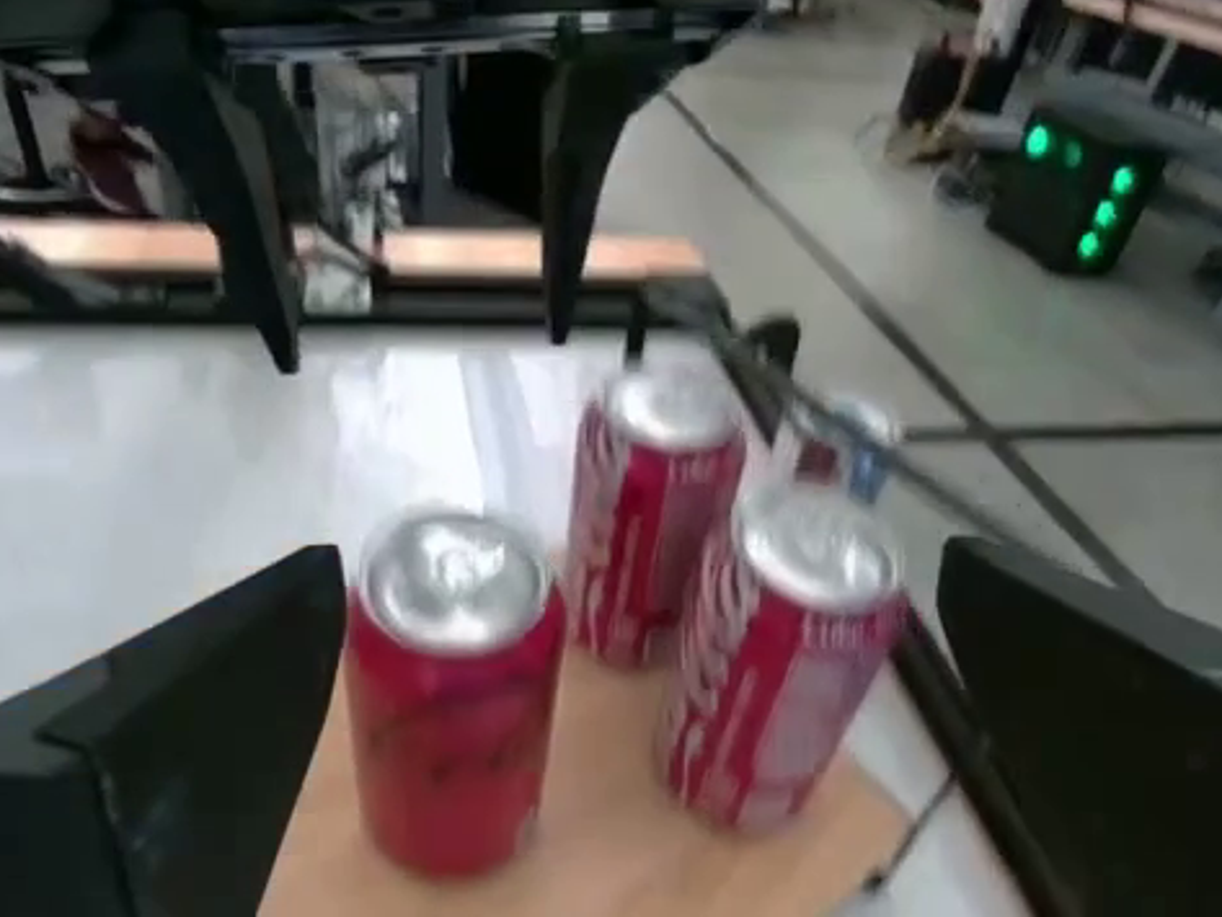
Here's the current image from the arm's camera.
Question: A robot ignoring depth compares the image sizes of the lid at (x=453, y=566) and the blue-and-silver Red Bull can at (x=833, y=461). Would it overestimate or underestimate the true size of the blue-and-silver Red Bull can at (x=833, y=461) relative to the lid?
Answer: Underestimate

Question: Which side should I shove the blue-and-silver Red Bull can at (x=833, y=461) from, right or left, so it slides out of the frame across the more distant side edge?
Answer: Right

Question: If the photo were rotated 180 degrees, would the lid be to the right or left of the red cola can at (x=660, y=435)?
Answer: Right

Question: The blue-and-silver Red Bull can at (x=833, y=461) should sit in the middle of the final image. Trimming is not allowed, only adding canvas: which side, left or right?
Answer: Right

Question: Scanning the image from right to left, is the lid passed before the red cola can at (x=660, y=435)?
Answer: No

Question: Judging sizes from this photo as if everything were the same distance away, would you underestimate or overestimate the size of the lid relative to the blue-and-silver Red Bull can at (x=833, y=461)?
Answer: Overestimate

